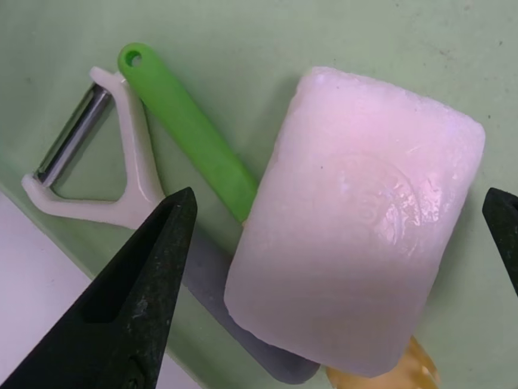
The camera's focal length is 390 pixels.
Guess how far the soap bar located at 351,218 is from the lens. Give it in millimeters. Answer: The z-distance from the camera to the soap bar located at 351,218 is 106 millimeters.
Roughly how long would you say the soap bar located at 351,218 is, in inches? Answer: The real-world length of the soap bar located at 351,218 comes to approximately 3.3 inches.
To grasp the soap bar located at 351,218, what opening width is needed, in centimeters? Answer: The width across the soap bar located at 351,218 works out to 5.6 centimeters.
